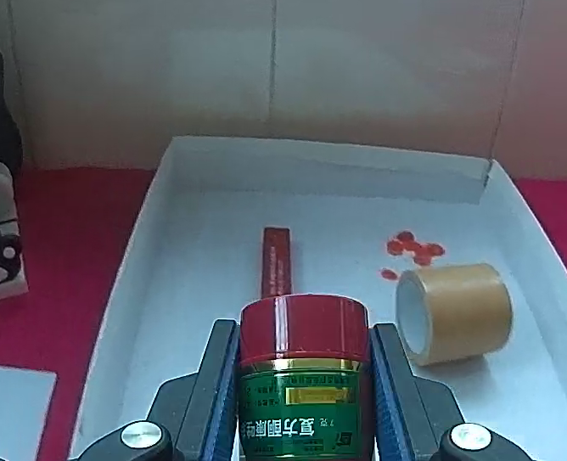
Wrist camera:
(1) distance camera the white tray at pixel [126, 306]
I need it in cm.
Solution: Somewhere near 26.3 cm.
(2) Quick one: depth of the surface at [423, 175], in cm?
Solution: 39.2 cm.
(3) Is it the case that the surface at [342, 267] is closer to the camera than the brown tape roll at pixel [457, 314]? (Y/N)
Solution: N
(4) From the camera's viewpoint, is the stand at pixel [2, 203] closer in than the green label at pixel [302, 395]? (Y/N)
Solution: N
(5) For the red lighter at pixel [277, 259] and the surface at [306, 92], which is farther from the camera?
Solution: The surface at [306, 92], it's more distant.
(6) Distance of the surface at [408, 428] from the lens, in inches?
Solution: It's about 3.2 in away.
